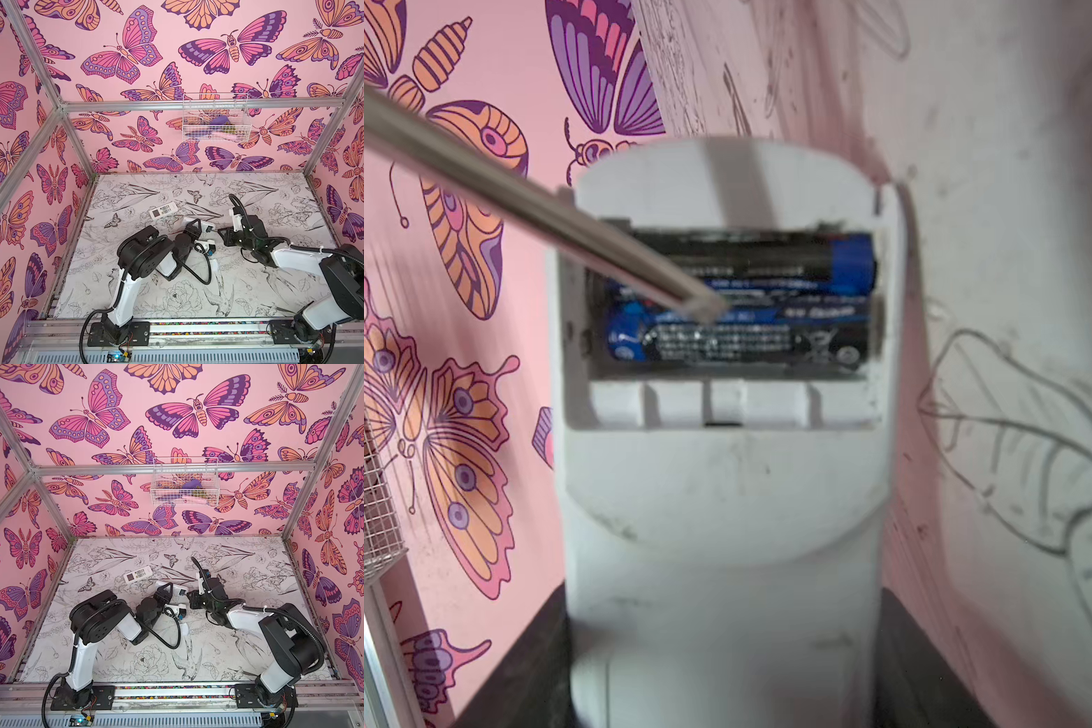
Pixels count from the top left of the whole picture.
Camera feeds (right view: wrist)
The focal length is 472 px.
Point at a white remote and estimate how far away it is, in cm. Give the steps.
Pixel: (726, 518)
Opposite edges: (555, 457), (893, 457)
Size in the image = 893 - 555 = 338 px
Actual size ≈ 5.3 cm
Depth = focal length × actual size / size in the image = 472 × 5.3 / 338 = 7.4 cm
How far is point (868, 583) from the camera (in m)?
0.08
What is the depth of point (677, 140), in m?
0.07
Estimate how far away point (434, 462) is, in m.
0.47
